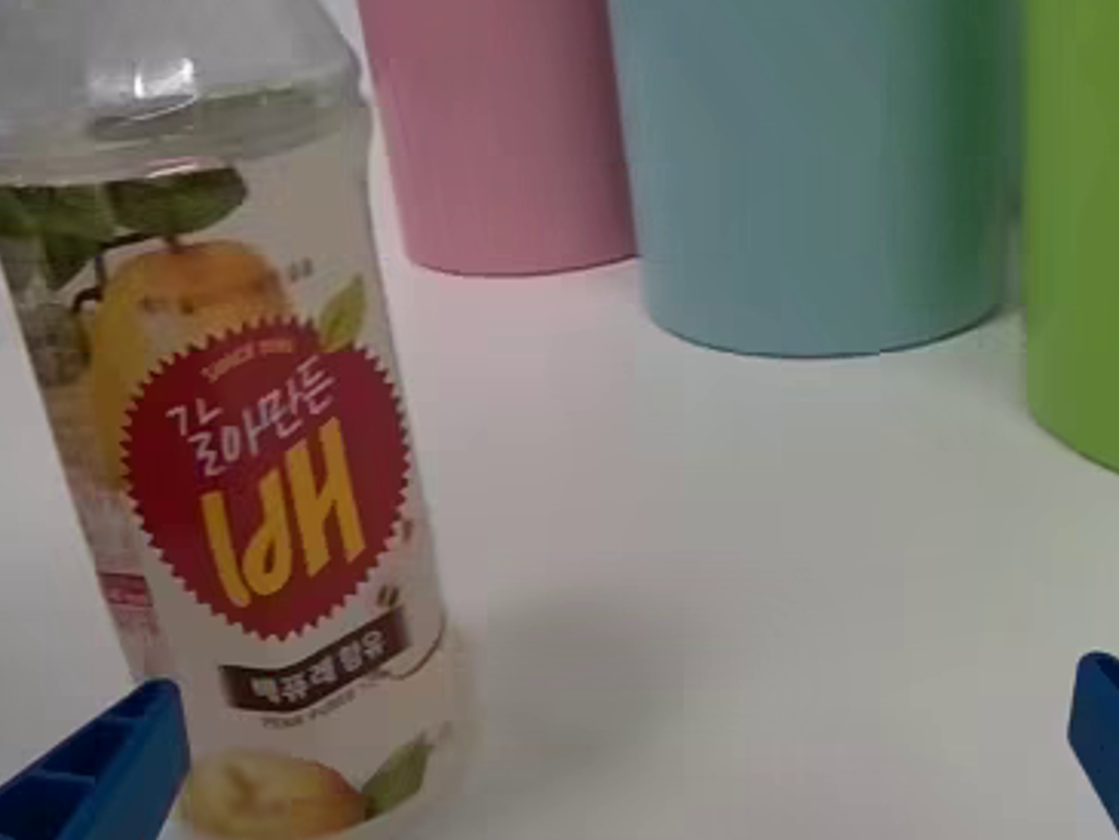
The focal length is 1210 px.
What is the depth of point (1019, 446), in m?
0.371
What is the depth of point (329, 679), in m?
0.222
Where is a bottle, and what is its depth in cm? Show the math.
Pixel: (173, 179)
Opposite edges: (17, 314), (367, 198)
Size in the image = sqrt((367 - 17)^2 + (314 - 198)^2) = 369 px
Actual size ≈ 6.0 cm
Depth = focal length * actual size / size in the image = 1210 * 6.0 / 369 = 19.7 cm
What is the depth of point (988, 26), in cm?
40.7
